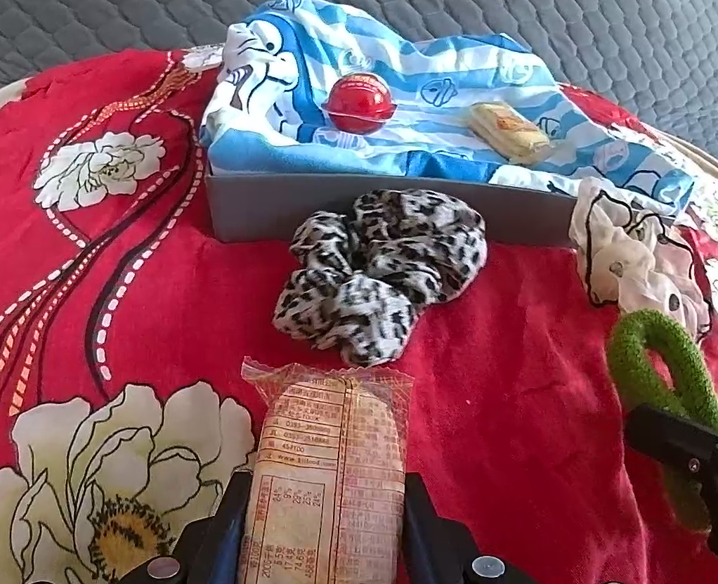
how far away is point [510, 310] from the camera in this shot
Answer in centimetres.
From the viewpoint of this photo, point [510, 310] is 19.7 centimetres away.
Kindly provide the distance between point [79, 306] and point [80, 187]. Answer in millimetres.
Going straight from point [79, 306] to point [80, 187] covers 99 millimetres.
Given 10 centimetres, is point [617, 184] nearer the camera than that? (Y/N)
N.
